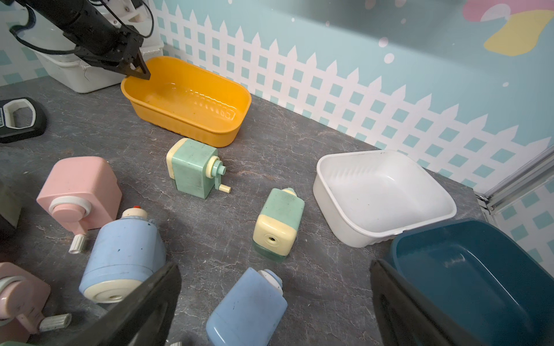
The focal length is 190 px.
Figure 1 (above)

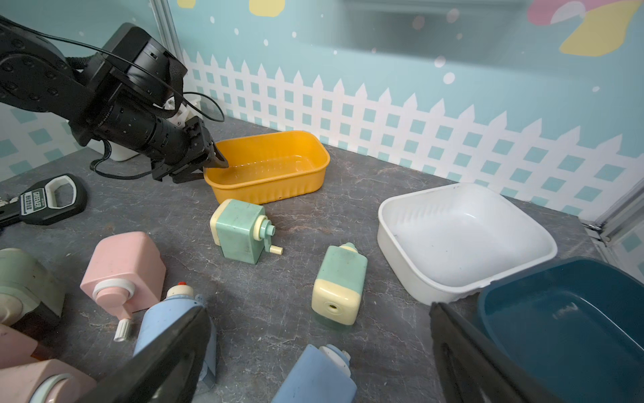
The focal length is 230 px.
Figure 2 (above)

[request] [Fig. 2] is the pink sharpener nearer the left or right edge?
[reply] left
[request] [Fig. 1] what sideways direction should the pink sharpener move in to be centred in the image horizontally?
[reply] right
